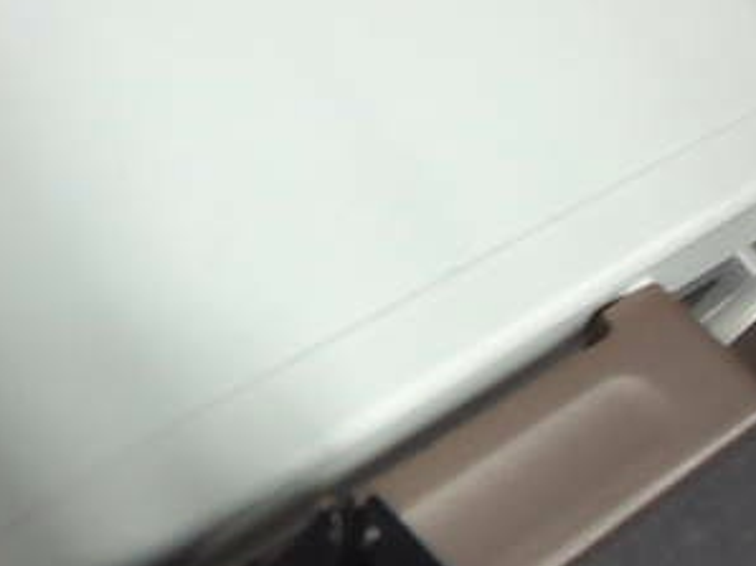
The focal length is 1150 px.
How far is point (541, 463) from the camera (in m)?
0.160
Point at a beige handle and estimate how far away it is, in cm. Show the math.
Position in the image: (602, 455)
Edge pixels: (525, 383), (626, 520)
Apparent span = sqrt((626 - 525)^2 + (520 - 383)^2) = 170 px
Actual span: about 2.4 cm
Distance = focal length * actual span / apparent span = 1150 * 2.4 / 170 = 16.2 cm
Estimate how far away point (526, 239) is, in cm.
16.6
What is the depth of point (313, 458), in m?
0.145
